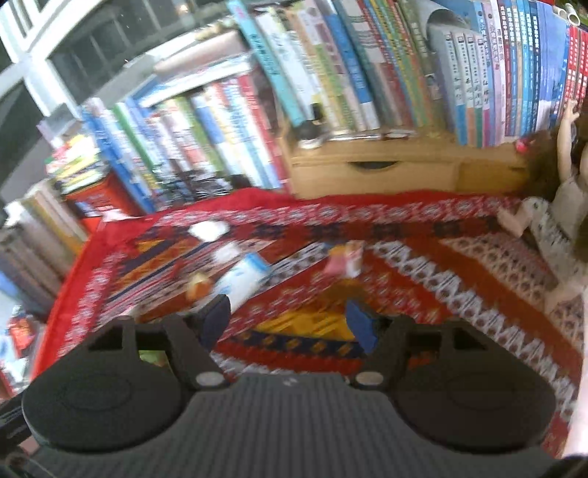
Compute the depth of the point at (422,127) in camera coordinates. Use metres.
0.360m
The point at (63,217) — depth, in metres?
0.510m
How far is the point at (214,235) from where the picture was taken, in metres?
0.446m
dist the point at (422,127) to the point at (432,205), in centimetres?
12.1cm
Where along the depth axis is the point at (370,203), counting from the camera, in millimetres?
400mm
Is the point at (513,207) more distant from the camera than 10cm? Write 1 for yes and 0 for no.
1
